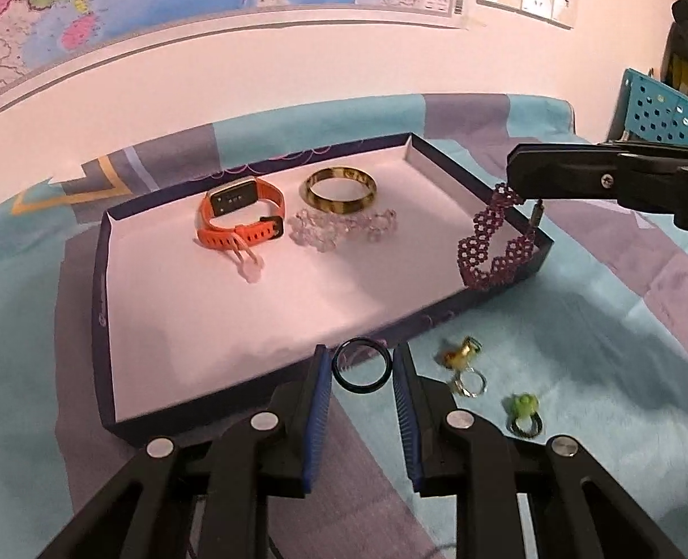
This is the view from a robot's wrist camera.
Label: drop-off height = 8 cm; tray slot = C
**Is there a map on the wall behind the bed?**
Yes, part of a colourful map is visible on the wall.

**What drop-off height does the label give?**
8 cm

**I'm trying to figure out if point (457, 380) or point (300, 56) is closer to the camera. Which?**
Point (457, 380).

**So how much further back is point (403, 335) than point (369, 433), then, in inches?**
Roughly 1.0 in.

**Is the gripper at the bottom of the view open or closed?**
It is partly open, with its fingertips closed around a dark ring.

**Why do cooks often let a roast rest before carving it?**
Resting helps the meat hold on to more of its juices when it is cut.

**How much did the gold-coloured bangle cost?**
I can't tell the bangle's price from the photo.

